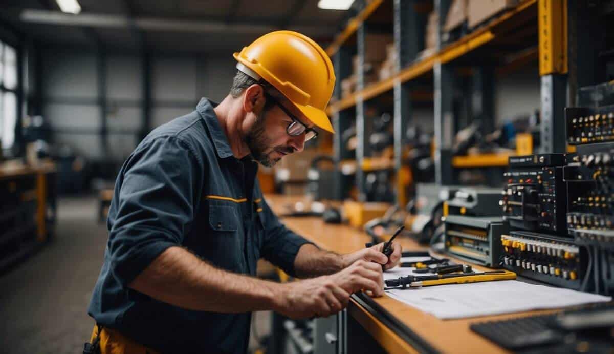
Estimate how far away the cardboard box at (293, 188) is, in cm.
506.6
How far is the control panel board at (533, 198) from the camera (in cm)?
124.7
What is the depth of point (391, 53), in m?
3.191
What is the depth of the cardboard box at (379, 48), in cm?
351.2
